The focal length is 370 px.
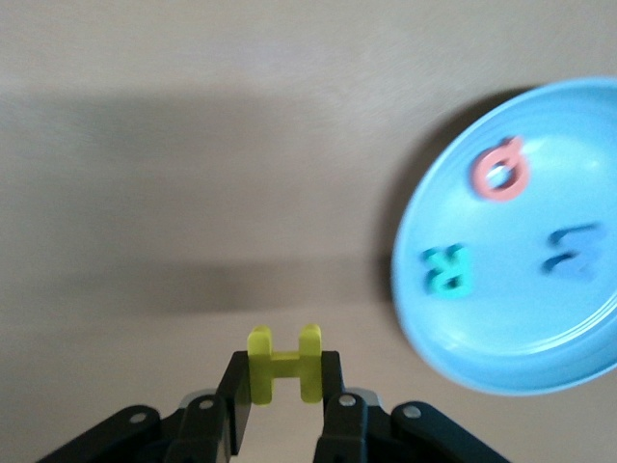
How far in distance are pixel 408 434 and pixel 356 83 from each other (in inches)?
6.78

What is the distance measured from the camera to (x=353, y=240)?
0.762 feet

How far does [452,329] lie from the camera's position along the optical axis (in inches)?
9.78

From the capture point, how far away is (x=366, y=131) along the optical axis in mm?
213

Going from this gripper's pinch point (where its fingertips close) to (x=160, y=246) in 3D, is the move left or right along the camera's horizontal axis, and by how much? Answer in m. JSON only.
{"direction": "left", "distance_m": 0.080}

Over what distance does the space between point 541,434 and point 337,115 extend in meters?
0.292

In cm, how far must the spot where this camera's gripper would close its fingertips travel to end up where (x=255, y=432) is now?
14.2

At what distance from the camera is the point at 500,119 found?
0.654 feet

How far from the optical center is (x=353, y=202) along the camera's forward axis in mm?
225

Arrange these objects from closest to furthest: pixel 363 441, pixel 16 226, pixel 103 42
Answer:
pixel 363 441
pixel 103 42
pixel 16 226

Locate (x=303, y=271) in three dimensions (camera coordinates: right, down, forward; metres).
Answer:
(-0.005, 0.024, 0.236)

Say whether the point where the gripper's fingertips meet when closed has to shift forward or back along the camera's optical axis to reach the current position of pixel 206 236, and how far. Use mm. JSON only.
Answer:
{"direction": "forward", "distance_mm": 61}

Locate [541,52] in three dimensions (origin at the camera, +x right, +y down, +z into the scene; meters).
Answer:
(0.129, -0.101, 0.207)

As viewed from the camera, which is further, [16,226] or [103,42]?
[16,226]

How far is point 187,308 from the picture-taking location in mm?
238

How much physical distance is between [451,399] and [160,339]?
21.3cm

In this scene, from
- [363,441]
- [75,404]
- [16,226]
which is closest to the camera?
[363,441]

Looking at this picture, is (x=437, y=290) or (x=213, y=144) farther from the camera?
(x=437, y=290)

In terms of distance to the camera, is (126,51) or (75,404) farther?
(75,404)

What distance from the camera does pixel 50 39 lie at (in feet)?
0.615

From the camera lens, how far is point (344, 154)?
0.216 m

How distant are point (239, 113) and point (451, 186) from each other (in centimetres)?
12.9

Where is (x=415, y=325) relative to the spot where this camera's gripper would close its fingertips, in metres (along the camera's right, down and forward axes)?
(0.076, -0.002, 0.068)

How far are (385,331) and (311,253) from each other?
0.077 meters

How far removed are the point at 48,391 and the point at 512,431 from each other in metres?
0.340

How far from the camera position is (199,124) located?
0.206 metres

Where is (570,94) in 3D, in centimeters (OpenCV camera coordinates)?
(13.7, -7.3, 19.5)
